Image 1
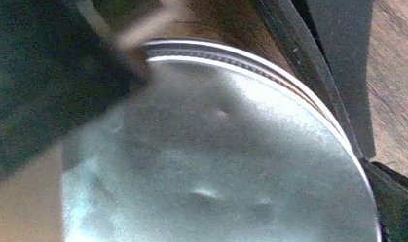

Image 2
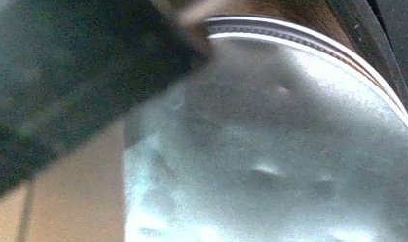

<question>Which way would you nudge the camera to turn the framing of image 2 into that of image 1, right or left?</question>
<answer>Right.</answer>
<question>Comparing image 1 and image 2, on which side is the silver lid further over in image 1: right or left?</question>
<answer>Left.</answer>
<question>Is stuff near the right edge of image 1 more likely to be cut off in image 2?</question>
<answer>Yes.</answer>
